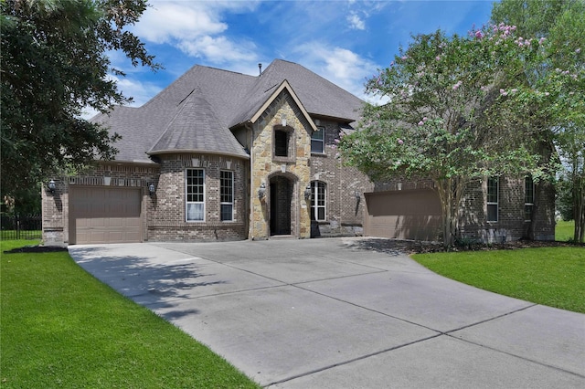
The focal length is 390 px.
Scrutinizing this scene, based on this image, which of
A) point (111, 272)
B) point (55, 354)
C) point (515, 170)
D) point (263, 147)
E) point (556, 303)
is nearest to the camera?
point (55, 354)

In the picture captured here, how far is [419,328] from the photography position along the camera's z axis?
5.26m

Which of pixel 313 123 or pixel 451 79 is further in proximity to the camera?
pixel 313 123

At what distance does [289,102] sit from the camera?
18312 mm

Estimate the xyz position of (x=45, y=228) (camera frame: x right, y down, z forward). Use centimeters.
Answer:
(-949, 132, 1495)

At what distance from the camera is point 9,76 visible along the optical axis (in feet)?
19.4

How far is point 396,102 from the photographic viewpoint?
44.2 ft

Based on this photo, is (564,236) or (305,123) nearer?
(305,123)

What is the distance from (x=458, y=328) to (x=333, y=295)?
233 cm

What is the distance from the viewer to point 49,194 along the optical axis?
14969 mm

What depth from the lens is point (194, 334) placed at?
4.82 metres

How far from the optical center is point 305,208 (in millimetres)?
18688

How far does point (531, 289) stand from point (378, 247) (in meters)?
7.71

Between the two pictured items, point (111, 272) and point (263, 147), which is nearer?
point (111, 272)

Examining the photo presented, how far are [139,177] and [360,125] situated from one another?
9303 millimetres

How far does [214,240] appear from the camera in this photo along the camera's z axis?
16391mm

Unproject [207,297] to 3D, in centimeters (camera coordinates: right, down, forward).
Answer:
(-146, 178, 673)

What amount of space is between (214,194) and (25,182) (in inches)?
383

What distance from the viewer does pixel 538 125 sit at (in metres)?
13.4

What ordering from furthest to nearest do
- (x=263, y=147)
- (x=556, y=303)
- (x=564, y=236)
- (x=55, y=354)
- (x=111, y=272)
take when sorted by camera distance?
(x=564, y=236) > (x=263, y=147) > (x=111, y=272) > (x=556, y=303) > (x=55, y=354)

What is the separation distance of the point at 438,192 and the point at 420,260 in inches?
188

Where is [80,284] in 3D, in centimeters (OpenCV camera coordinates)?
(-404, 172, 744)

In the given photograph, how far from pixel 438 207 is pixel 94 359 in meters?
15.1
